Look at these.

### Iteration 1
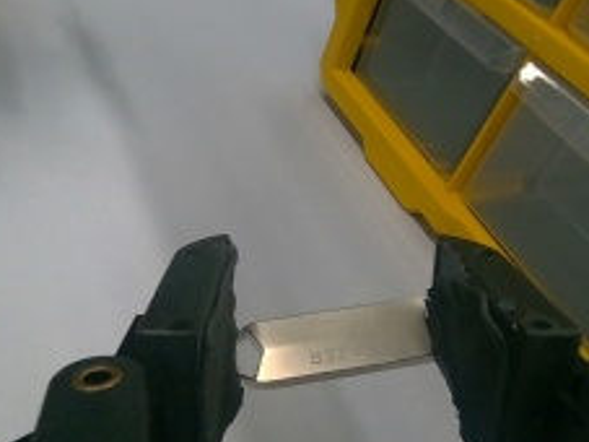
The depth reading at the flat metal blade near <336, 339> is 8.9 cm.
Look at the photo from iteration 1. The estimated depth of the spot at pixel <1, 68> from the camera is 31.3 cm.

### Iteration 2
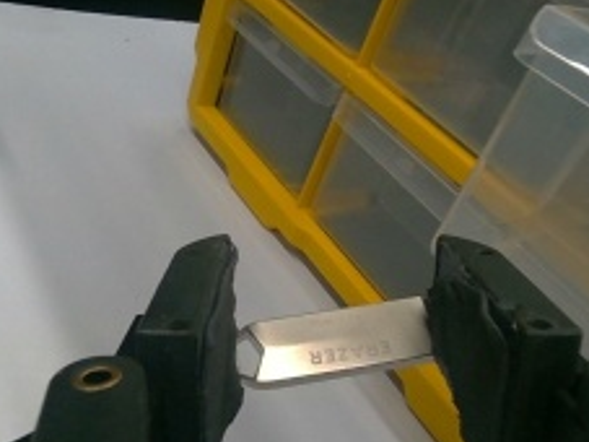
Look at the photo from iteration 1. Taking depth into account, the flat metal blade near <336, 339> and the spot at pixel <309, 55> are 37.3 cm apart.
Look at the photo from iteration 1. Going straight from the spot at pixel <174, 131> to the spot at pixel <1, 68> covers 10.2 cm.

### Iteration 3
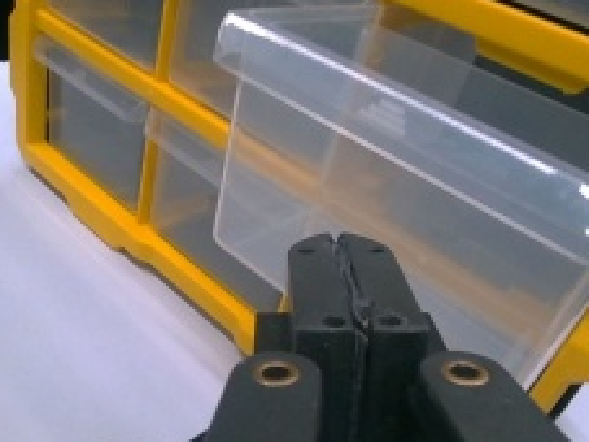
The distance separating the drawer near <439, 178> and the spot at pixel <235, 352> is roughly 22.4 cm.
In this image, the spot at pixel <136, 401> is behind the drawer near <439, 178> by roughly 15.0 cm.
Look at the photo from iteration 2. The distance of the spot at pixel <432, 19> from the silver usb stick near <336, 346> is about 21.7 cm.
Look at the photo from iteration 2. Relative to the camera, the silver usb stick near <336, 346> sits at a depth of 8.8 cm.

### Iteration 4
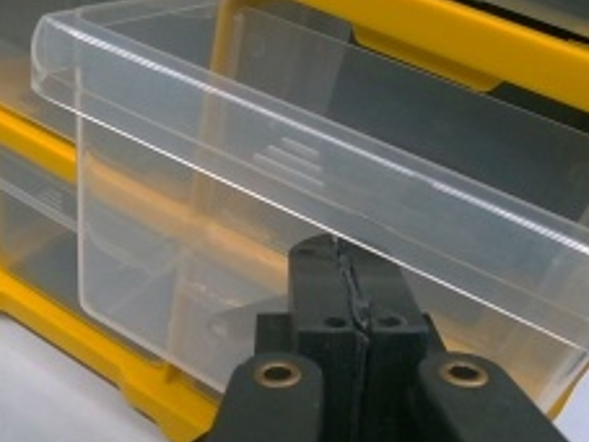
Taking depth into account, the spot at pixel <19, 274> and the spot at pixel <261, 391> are 25.5 cm apart.
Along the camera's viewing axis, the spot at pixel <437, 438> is 6.5 cm out.

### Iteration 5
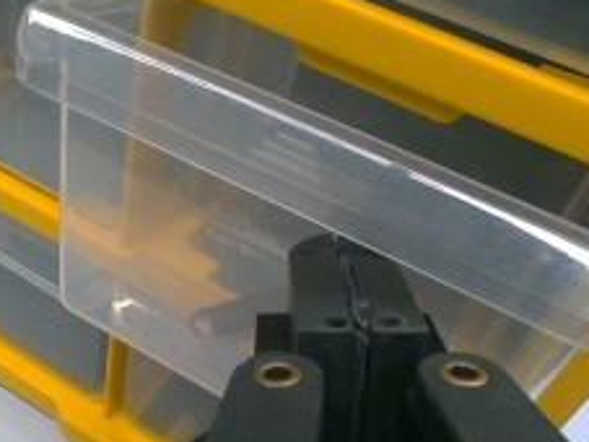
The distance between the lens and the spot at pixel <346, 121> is 13.4 cm.
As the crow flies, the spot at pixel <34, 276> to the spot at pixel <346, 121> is 12.7 cm.
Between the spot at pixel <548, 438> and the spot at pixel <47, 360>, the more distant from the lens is the spot at pixel <47, 360>.
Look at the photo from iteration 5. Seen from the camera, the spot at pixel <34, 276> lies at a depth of 19.5 cm.
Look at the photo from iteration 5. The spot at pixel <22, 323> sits 23.6 cm from the camera.
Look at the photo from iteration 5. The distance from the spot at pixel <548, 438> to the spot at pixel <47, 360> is 22.9 cm.
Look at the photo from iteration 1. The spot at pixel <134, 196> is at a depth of 27.3 cm.
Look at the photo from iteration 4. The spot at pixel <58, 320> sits 27.2 cm from the camera.
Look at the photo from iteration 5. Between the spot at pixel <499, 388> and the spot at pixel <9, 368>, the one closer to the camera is the spot at pixel <499, 388>.
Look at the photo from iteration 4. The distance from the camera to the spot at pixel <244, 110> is 9.1 cm.
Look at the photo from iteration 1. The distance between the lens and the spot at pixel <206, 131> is 32.7 cm.
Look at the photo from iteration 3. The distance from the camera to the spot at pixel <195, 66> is 29.7 cm.
